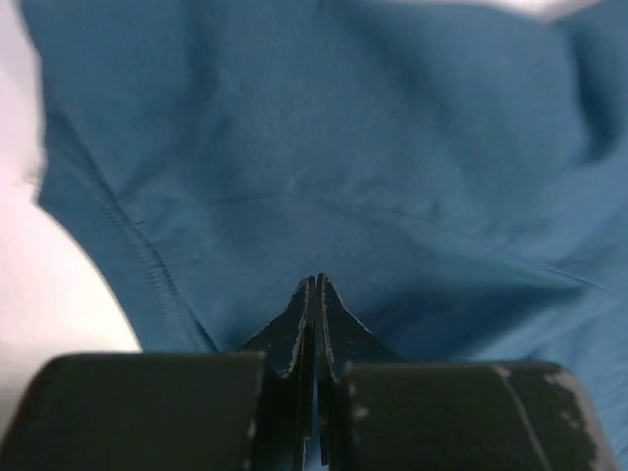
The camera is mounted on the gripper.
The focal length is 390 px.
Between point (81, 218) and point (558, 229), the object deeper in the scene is point (558, 229).
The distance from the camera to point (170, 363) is 1.3 in.
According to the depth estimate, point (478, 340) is 8.4 in from the camera.
